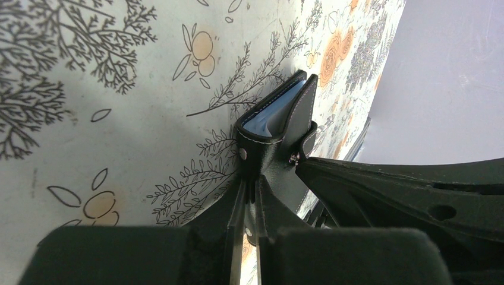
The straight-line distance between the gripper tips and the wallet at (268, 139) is 4 centimeters.
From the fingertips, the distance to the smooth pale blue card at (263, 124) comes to 4 centimeters.
